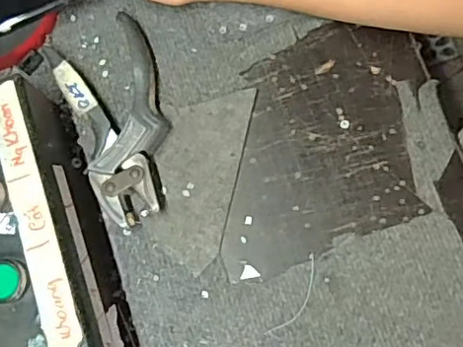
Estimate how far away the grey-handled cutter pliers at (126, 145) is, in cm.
47.6
